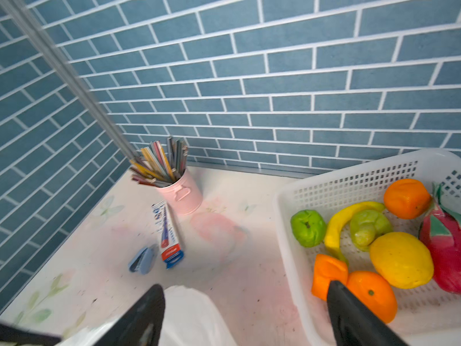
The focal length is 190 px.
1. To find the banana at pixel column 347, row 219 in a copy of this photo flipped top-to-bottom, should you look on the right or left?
right
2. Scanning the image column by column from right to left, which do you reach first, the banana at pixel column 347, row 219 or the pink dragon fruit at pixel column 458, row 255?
the pink dragon fruit
